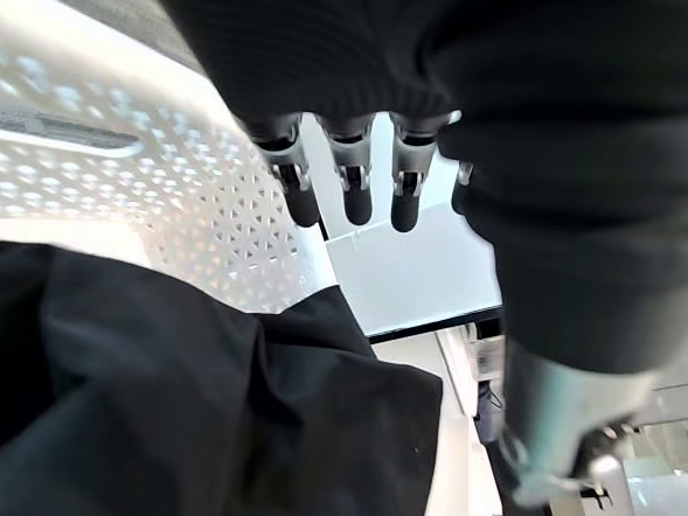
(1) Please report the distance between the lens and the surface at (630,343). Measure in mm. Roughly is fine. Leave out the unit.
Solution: 66
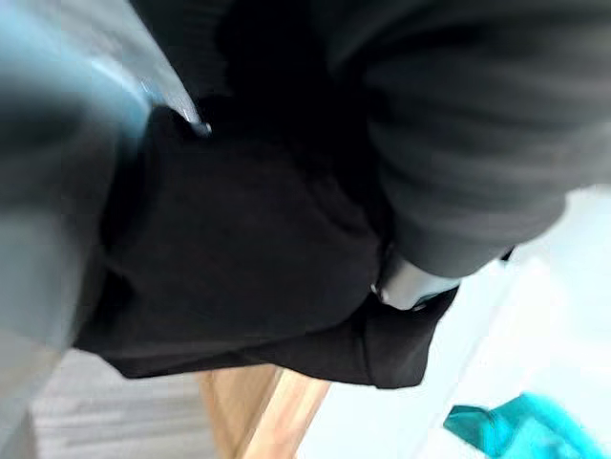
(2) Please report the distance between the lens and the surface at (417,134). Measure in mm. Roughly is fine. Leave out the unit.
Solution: 60
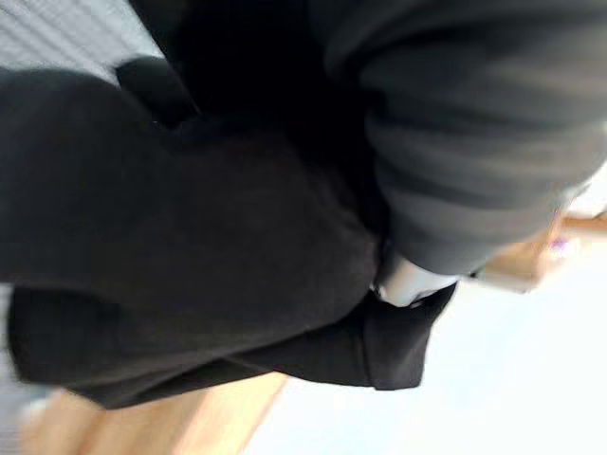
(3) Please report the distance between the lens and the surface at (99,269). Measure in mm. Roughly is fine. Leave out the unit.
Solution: 76
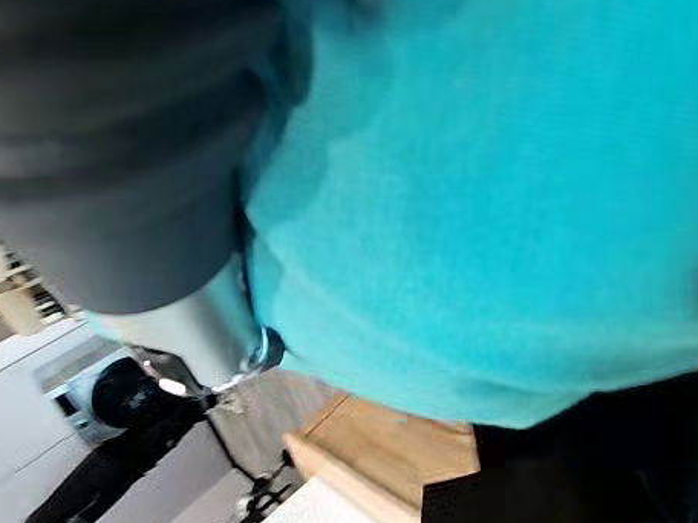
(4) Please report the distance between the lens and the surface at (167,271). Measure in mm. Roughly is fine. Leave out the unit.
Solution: 120
